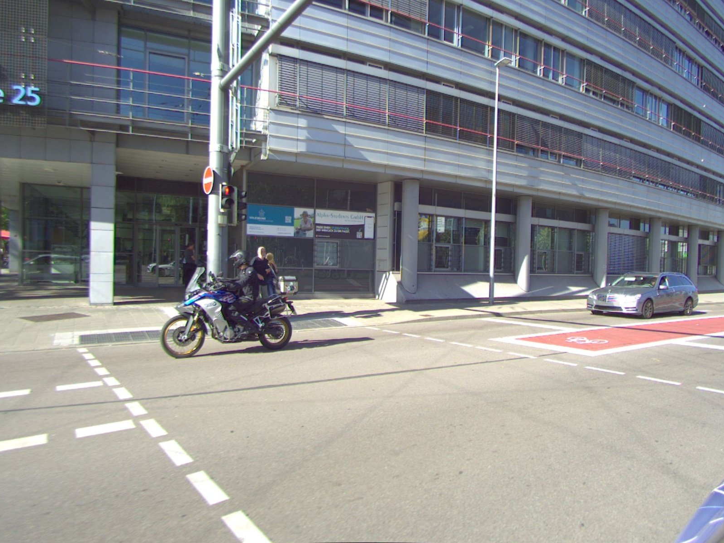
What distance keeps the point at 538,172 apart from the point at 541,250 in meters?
4.08

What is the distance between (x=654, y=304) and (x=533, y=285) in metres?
5.36

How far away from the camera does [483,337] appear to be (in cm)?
944

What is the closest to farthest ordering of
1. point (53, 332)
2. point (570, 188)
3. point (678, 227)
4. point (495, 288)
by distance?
point (53, 332), point (495, 288), point (570, 188), point (678, 227)

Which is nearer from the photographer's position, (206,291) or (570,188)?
(206,291)

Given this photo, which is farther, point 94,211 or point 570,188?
point 570,188

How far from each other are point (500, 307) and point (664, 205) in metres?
15.6

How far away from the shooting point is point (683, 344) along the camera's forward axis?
882 cm

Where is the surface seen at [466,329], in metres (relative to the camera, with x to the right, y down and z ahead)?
(2.47, 1.31, 10.57)

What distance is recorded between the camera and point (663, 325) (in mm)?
11807

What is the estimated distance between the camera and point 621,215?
953 inches

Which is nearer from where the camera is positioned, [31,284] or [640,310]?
[640,310]

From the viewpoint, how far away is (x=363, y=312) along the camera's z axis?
13.0 m

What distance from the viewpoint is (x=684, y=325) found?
38.8 feet

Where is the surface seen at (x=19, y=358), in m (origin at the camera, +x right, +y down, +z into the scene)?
(-5.34, 1.30, 7.10)

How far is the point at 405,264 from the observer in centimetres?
1594

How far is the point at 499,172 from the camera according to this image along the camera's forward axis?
17.1 metres

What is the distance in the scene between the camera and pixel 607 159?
21.0 meters

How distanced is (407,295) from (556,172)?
344 inches

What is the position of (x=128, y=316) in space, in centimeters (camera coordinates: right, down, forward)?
(-569, 105, 1103)

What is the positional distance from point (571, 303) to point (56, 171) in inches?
726

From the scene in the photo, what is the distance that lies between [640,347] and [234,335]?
7.53m

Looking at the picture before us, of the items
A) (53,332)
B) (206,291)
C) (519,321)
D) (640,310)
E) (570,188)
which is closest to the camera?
(206,291)
